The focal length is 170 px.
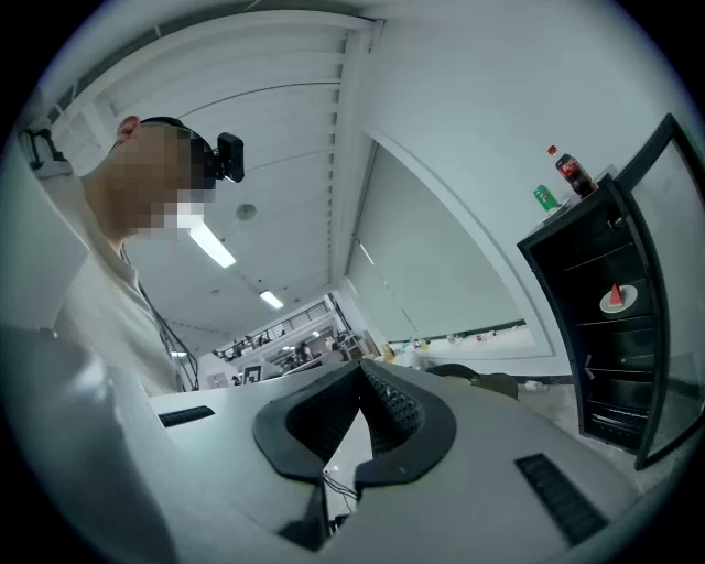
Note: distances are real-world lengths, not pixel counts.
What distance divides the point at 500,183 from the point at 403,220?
3.682ft

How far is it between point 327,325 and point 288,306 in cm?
139.5

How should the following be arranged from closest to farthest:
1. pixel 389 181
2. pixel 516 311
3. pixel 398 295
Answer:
pixel 516 311 → pixel 389 181 → pixel 398 295

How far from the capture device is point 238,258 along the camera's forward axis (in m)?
2.21

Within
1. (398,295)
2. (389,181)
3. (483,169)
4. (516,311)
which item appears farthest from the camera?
(398,295)

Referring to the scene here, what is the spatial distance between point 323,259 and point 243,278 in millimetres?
1682

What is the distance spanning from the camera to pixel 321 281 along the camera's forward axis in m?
4.55

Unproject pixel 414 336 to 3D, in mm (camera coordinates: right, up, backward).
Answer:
(876, -903, -2599)

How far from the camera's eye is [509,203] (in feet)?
2.11

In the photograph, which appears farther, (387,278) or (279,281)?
(279,281)

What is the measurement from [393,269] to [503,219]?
1631mm

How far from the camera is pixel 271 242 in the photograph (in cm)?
238.8

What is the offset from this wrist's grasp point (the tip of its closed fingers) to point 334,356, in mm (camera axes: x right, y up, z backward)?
(-35, -64, -138)

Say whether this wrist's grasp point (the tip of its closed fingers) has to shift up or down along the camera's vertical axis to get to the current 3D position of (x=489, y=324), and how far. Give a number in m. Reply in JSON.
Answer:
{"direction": "down", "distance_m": 0.344}

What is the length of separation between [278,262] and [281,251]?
0.30 metres

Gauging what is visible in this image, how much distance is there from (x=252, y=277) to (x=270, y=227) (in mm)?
1180

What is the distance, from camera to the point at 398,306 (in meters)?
2.67

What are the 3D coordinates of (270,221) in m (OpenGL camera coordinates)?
(-1.244, 0.817, -2.041)

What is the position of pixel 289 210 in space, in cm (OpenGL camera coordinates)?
(-99.3, 97.4, -208.5)

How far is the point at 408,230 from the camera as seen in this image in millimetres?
1728

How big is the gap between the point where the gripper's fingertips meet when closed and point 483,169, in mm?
1093

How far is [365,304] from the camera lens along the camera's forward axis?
13.206 ft

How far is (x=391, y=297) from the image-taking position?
2722 mm

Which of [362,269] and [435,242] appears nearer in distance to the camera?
[435,242]

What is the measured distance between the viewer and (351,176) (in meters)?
1.80

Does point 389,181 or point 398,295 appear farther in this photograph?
point 398,295

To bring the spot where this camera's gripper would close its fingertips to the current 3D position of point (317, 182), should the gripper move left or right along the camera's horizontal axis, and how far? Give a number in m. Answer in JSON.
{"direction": "left", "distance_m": 0.558}
